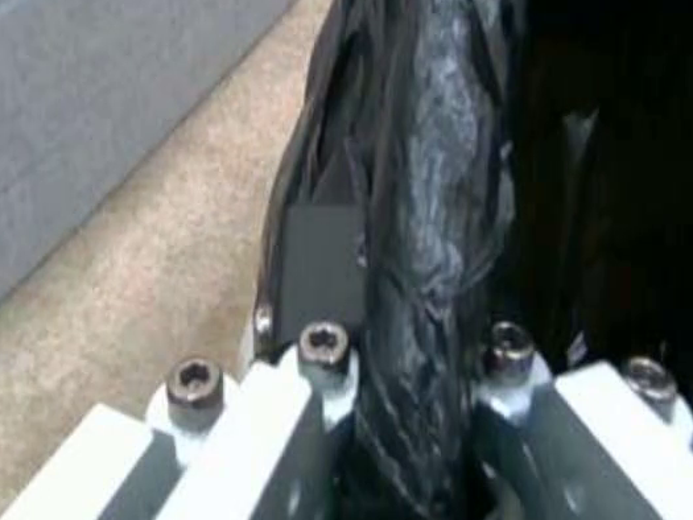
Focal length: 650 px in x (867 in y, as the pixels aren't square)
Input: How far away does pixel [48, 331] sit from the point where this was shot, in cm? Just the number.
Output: 46.9
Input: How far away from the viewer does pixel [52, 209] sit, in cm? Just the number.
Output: 47.5
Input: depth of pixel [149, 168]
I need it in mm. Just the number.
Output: 561
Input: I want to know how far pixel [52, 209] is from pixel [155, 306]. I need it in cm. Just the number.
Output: 9.5
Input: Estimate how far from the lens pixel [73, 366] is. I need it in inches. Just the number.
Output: 18.0
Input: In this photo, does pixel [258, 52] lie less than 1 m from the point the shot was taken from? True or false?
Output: true
